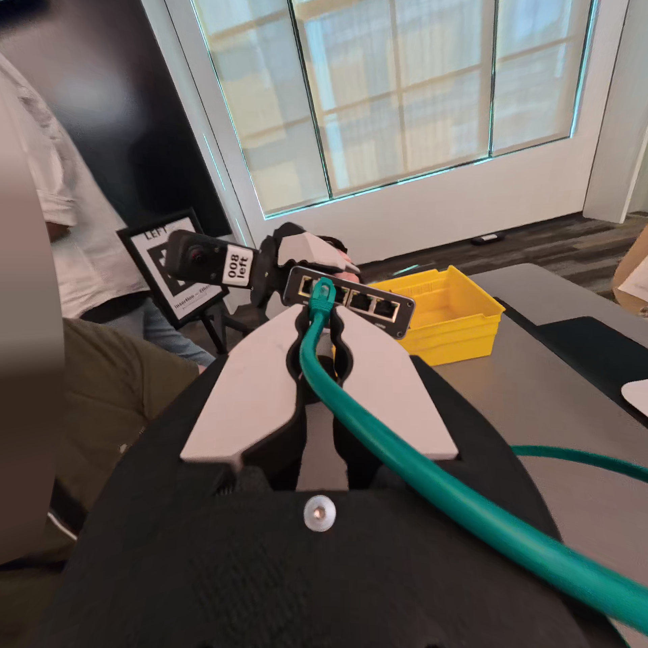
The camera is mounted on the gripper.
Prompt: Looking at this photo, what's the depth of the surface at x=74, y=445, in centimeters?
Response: Approximately 29.5 centimeters.

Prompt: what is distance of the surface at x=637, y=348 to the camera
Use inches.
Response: Approximately 17.1 inches.

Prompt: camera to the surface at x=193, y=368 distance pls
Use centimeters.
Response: Approximately 43.7 centimeters.

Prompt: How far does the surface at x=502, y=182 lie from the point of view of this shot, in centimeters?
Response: Approximately 263.5 centimeters.

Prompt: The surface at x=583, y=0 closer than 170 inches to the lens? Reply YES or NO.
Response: YES.

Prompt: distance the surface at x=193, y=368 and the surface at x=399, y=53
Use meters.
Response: Approximately 3.020 meters.

